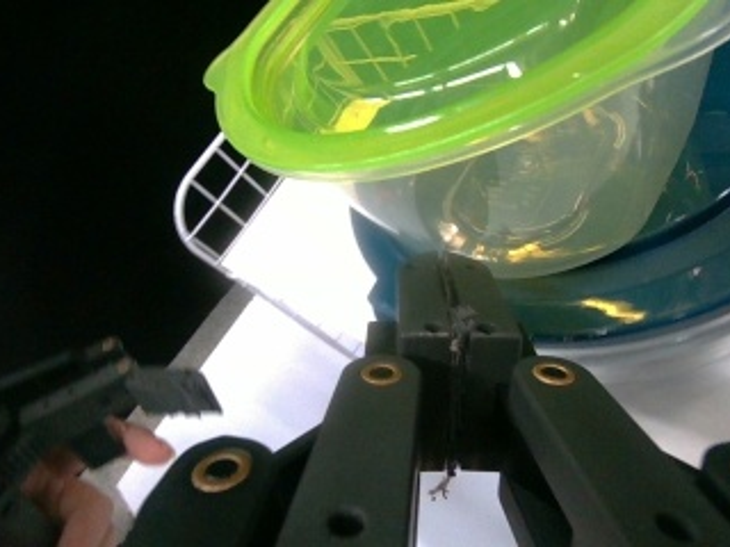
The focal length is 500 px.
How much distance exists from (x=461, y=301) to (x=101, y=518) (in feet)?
0.861

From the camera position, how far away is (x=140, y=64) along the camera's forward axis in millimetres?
1010

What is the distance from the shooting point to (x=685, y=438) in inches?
11.48

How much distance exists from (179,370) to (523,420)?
19.5cm

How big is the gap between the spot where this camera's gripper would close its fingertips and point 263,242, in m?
0.210

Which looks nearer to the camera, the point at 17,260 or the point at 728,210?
the point at 728,210

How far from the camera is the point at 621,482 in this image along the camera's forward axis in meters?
0.051

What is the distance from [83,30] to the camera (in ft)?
3.066

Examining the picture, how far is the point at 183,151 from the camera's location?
3.631 ft

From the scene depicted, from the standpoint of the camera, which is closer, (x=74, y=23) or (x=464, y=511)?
(x=464, y=511)

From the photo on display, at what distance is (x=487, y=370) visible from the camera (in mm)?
79

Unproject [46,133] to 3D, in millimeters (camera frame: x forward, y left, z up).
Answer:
(934, 582, 258)

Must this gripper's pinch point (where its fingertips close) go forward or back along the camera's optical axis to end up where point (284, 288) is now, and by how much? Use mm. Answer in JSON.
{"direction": "forward", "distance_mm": 160}

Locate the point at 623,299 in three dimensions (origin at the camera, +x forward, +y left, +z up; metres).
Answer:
(0.109, -0.059, -0.006)

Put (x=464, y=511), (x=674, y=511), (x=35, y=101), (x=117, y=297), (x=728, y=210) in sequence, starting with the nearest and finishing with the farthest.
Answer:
1. (x=674, y=511)
2. (x=728, y=210)
3. (x=464, y=511)
4. (x=35, y=101)
5. (x=117, y=297)

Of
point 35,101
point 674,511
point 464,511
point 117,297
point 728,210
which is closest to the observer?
point 674,511

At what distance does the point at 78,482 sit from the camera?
26.9 cm

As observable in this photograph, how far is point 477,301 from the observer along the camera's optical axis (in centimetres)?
8.8

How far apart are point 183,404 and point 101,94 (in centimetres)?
94.9

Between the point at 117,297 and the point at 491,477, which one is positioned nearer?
the point at 491,477

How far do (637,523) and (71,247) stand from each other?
3.739 ft

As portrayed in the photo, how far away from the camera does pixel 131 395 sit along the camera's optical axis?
0.234 m

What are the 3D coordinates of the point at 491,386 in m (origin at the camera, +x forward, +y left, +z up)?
(0.080, -0.021, -0.018)

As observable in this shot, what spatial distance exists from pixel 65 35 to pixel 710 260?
3.635 feet

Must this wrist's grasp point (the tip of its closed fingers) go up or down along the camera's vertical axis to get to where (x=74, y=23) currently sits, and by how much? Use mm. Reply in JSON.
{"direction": "up", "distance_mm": 461}

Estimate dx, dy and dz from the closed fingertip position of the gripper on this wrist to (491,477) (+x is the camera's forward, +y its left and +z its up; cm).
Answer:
(24.4, -7.8, -14.2)

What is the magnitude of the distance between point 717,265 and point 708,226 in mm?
10
